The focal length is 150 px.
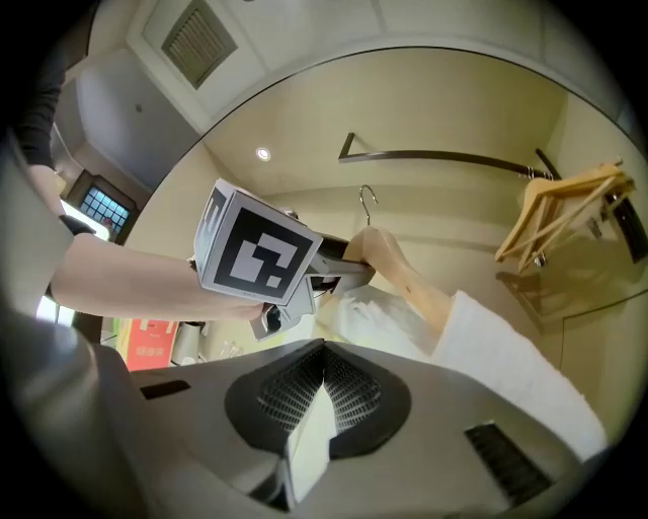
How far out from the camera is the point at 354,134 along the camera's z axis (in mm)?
501

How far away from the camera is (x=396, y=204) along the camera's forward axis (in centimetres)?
61.8

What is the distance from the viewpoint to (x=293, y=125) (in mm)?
515

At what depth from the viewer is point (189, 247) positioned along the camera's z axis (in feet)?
2.312

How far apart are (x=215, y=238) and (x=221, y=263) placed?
0.050ft

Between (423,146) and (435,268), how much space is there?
468 mm

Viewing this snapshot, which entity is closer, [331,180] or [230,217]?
[230,217]

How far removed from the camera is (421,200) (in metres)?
0.582

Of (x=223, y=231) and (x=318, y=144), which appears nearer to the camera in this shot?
(x=223, y=231)

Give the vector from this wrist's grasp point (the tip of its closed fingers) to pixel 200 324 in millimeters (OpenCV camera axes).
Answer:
(-642, 277, 532)

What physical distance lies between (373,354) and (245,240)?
0.342 feet

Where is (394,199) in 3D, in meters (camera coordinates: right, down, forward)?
(0.313, -0.284, 0.632)

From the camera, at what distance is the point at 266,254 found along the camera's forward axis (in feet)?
0.301

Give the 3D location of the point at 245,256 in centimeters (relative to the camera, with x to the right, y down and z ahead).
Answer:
(-4.8, -0.3, 8.6)

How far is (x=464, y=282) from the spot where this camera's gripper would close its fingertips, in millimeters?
561

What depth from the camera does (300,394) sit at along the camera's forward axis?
76mm

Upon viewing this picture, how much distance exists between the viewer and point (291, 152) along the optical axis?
653 millimetres

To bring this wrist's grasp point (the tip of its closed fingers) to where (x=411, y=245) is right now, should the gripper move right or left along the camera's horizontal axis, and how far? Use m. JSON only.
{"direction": "right", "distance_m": 0.329}

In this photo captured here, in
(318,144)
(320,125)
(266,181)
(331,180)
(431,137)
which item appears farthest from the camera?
(266,181)

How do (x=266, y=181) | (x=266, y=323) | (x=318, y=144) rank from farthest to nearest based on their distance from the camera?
(x=266, y=181), (x=318, y=144), (x=266, y=323)

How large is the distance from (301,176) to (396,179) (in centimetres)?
50.5

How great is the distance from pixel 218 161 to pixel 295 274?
113.0 centimetres

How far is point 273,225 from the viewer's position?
3.41 inches

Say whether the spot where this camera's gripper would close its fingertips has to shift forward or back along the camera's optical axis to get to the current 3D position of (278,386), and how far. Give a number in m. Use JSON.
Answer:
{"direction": "back", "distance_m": 0.045}

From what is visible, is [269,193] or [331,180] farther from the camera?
[269,193]

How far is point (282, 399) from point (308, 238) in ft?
0.316

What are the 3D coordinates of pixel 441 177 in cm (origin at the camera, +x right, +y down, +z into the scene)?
(51.8, -37.3, 53.3)
